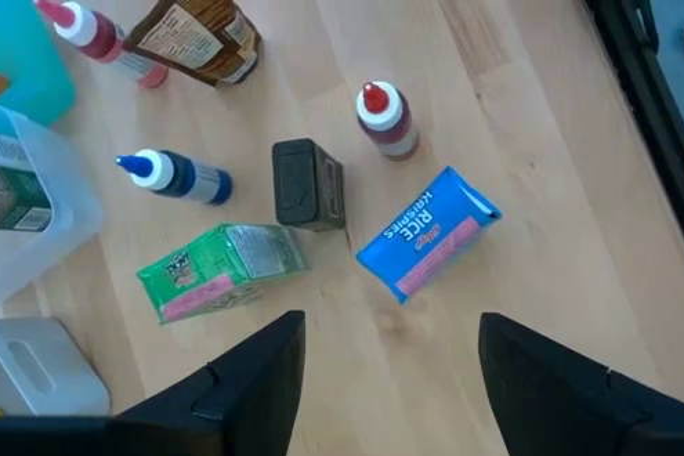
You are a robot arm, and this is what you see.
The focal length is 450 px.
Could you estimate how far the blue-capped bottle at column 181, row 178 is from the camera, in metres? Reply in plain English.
The range from the camera to the blue-capped bottle at column 181, row 178 is 0.337 metres.
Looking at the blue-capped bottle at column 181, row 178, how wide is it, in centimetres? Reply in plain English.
The real width of the blue-capped bottle at column 181, row 178 is roughly 3.2 centimetres.
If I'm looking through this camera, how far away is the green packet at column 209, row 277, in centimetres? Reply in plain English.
From where the picture was taken, the green packet at column 209, row 277 is about 27.2 centimetres away.
